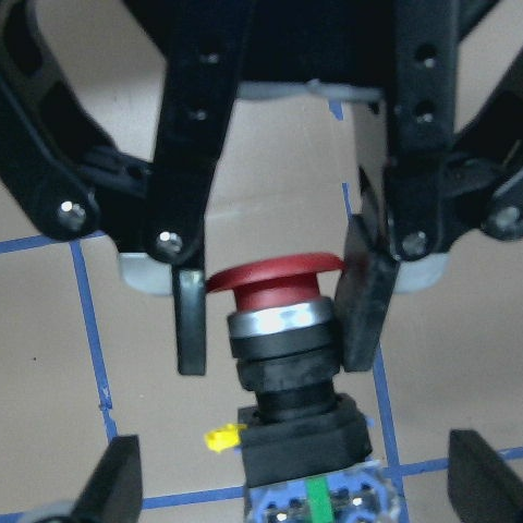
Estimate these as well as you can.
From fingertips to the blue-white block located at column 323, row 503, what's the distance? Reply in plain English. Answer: The distance from the fingertips to the blue-white block located at column 323, row 503 is 3.6 centimetres.
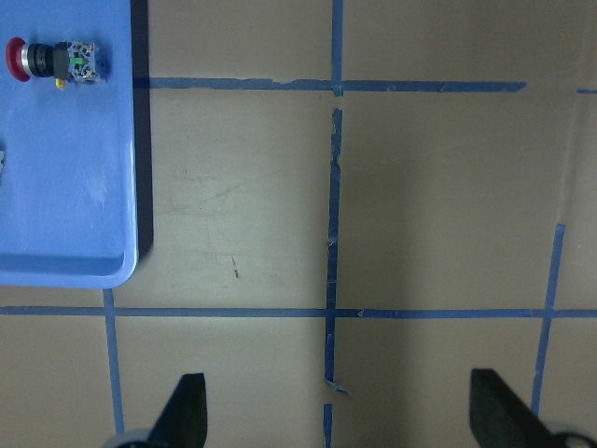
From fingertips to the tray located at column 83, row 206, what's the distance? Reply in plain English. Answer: The distance from the fingertips to the tray located at column 83, row 206 is 37.6 centimetres.
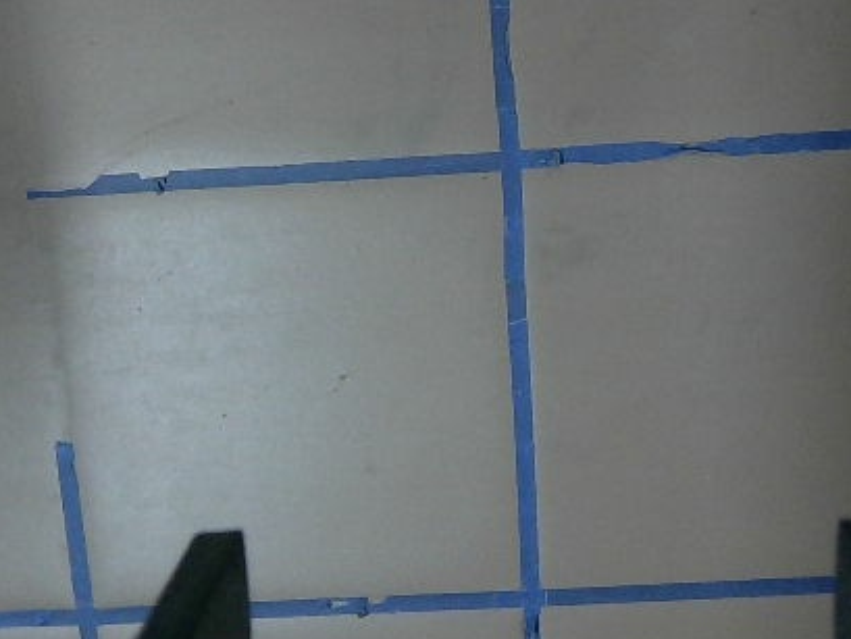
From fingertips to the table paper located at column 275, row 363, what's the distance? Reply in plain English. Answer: The distance from the fingertips to the table paper located at column 275, row 363 is 36.8 centimetres.
